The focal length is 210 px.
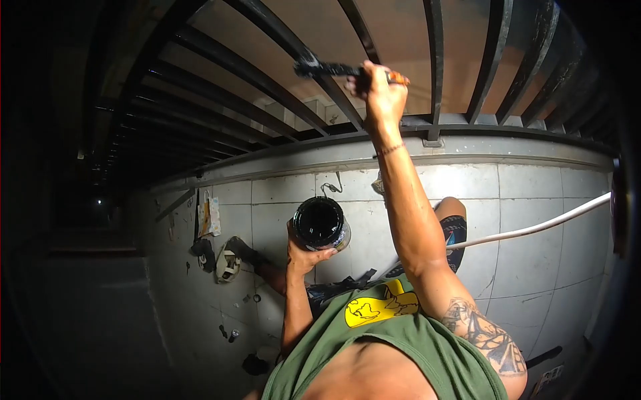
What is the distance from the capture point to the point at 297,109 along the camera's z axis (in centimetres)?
45.3

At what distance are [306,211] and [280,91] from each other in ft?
0.856

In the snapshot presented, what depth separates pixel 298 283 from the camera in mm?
415

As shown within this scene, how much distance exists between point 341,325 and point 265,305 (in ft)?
3.054

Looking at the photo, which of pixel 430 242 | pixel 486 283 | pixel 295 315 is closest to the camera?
pixel 430 242

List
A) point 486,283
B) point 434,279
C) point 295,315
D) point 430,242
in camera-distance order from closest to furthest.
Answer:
point 434,279, point 430,242, point 295,315, point 486,283

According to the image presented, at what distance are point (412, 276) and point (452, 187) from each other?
0.539 meters

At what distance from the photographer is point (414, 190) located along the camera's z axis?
0.859 ft

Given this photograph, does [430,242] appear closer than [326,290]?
Yes

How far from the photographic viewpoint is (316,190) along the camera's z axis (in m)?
0.928

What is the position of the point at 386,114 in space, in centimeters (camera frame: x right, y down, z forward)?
(9.7, -12.1, 24.0)

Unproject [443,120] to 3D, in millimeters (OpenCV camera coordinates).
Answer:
(344, -226, 430)

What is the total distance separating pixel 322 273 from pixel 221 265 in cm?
58.1

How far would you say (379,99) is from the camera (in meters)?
0.233

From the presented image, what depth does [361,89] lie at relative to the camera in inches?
10.75

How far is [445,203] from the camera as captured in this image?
0.573 meters

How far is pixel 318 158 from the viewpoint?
2.577ft

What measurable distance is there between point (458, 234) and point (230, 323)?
59.75 inches

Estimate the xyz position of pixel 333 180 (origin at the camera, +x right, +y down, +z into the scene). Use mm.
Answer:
(89, -110, 879)

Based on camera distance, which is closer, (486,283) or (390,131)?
(390,131)

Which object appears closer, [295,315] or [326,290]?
[295,315]

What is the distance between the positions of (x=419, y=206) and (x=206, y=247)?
1.425 m

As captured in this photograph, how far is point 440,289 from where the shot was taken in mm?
215
